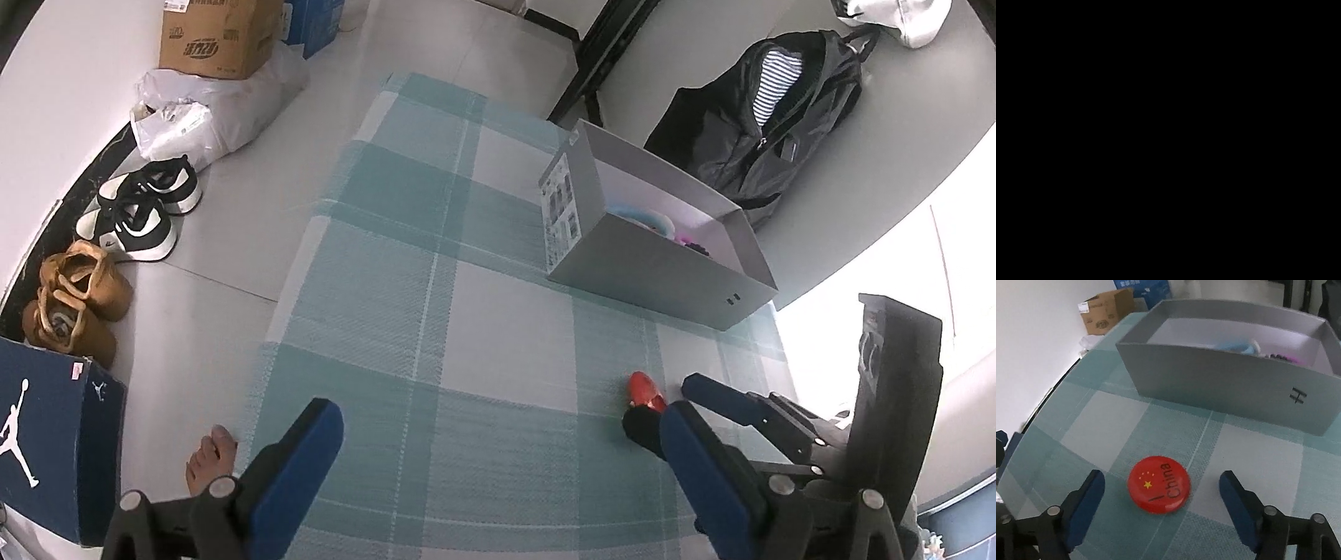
Question: Can you tell me whether pixel (1070,523) or the round red badge located at (1159,488) is closer to the camera?
Answer: pixel (1070,523)

Question: Can you tell me whether the grey box located at (1242,384) or pixel (1105,464) is closer to the camera?
Answer: the grey box located at (1242,384)

Question: Can you tell me whether pixel (1111,535) or pixel (1053,410) is closer to the camera?
Answer: pixel (1111,535)

Question: Can you tell me whether pixel (1147,357) or pixel (1302,394) is closer to the camera?
Answer: pixel (1302,394)

Question: So how far away from us is pixel (1066,431) in this picture? Give it in inches. Round it.
Answer: 7 inches

